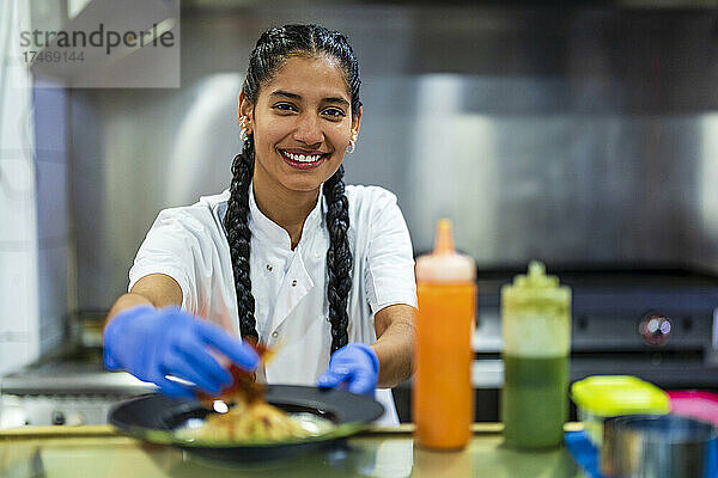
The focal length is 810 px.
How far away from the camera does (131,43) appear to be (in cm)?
240

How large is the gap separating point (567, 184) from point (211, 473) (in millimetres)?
2204

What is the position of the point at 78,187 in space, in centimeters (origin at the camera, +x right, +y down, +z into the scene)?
(-89, -17, 258)

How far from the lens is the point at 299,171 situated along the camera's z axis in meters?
1.35

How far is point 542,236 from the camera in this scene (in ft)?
9.19

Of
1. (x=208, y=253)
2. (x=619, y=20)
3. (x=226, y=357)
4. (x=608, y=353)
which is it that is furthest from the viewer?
(x=619, y=20)

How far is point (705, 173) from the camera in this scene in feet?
9.18

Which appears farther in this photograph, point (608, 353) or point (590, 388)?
point (608, 353)

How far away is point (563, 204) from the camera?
2.80 m

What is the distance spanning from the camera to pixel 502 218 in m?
2.79

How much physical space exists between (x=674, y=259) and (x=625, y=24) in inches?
32.3

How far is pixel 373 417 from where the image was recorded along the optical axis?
0.83m

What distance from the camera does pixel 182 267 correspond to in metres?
1.33

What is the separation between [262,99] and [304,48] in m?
0.11

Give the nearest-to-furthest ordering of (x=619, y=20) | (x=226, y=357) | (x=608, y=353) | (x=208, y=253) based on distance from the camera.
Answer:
(x=226, y=357) < (x=208, y=253) < (x=608, y=353) < (x=619, y=20)

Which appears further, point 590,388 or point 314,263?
point 314,263

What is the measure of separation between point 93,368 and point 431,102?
53.7 inches

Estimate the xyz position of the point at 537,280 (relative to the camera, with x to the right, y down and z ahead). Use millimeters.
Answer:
(184, 43, 837)

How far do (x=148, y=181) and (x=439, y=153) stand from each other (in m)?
0.96

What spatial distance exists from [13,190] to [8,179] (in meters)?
0.03

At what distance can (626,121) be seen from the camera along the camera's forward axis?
2770 millimetres

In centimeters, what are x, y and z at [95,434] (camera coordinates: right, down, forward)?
(-30, 22, 92)
